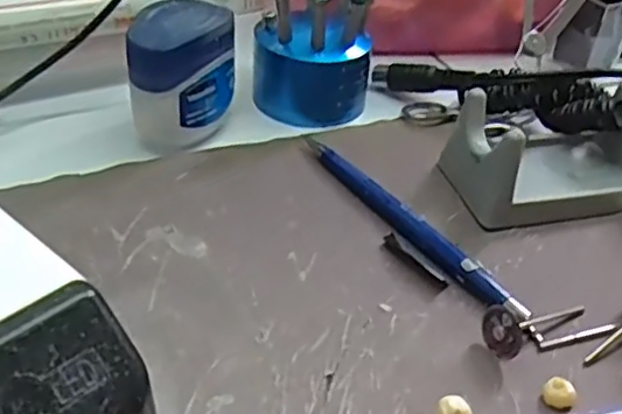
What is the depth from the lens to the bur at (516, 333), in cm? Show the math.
Edges: (485, 311), (583, 312)
Physical size across the view: about 3.6 cm
Size in pixels = sqrt((583 - 485)^2 + (312 - 311)^2) = 98 px
Focal length: about 710 px
Depth = focal length * physical size / size in pixels = 710 * 3.6 / 98 = 26.1 cm
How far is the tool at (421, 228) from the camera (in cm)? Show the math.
Edges: (307, 139), (529, 318)
Physical size across the view: about 11.8 cm
Size in pixels = sqrt((529 - 307)^2 + (318 - 139)^2) = 285 px
Depth = focal length * physical size / size in pixels = 710 * 11.8 / 285 = 29.4 cm
